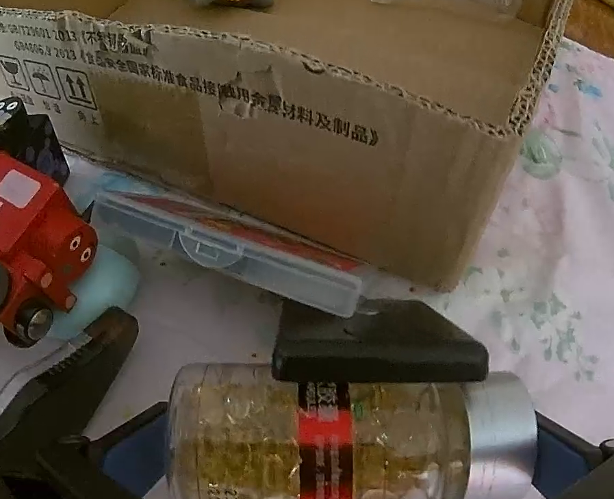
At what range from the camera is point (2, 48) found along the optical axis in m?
0.185

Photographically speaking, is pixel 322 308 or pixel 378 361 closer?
pixel 378 361

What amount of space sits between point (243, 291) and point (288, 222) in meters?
0.029

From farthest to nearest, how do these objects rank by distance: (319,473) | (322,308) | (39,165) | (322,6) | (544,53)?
(322,6) → (39,165) → (544,53) → (322,308) → (319,473)

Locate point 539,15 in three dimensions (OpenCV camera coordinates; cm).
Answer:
(15.1, -16.1, 29.1)

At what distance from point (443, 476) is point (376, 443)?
0.017m

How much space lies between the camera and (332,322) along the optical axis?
0.402ft

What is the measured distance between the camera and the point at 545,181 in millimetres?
219

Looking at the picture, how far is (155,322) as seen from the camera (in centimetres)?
17.2

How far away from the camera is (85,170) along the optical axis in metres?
0.216

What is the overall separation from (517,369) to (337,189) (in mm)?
88

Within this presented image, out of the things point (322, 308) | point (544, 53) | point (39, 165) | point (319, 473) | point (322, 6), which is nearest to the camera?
point (319, 473)

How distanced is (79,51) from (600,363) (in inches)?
8.87

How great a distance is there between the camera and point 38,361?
0.527 feet

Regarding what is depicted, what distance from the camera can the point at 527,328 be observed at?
173mm

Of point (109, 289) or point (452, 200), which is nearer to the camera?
point (452, 200)

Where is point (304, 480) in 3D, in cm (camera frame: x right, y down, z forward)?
(-0.1, 4.8, 9.8)

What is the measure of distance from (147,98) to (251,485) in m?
0.131

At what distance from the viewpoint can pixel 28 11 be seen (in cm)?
16.4

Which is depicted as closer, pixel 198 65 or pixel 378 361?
pixel 378 361

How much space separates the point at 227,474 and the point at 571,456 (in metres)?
0.073

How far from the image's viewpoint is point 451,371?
103 mm

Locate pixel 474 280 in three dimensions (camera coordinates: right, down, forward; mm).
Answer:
(63, 11, 184)
